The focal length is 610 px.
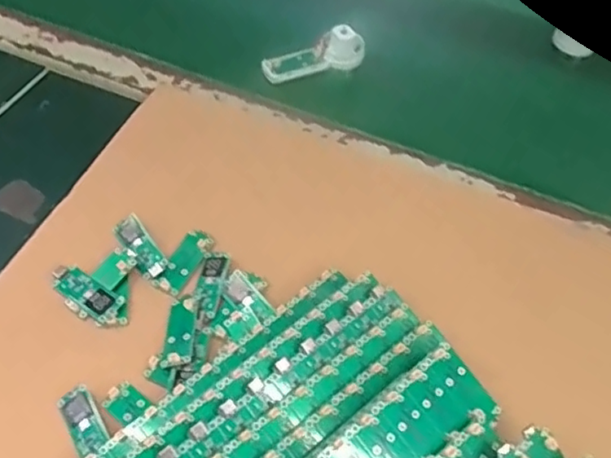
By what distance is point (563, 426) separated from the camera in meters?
0.388

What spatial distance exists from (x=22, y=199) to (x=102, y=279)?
10.6cm

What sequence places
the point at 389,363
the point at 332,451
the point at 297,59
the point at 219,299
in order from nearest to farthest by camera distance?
1. the point at 332,451
2. the point at 389,363
3. the point at 219,299
4. the point at 297,59

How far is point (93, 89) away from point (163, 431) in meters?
0.311

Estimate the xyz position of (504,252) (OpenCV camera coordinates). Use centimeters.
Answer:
(14.0, 1.6, 42.7)

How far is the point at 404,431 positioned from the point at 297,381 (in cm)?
6.3

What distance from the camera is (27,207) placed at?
0.432m

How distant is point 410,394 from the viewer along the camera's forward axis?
0.326 metres

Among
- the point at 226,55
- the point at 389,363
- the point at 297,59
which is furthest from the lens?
the point at 226,55

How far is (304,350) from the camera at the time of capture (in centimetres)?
34.6

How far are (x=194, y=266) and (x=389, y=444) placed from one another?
16.8 centimetres

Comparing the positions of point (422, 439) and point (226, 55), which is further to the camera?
point (226, 55)

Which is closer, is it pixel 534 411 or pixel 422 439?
pixel 422 439

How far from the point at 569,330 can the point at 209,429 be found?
0.816ft

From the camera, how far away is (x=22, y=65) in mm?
511

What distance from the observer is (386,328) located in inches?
14.09

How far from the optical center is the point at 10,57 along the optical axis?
0.514m

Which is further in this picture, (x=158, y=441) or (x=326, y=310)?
(x=326, y=310)

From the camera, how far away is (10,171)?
0.456 meters

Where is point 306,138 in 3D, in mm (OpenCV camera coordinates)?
(1, -71, 477)

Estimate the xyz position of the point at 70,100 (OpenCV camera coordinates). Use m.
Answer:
(-0.192, -0.105, 0.497)

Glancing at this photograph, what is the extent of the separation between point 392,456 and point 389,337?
69mm

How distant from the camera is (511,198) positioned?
17.71 inches
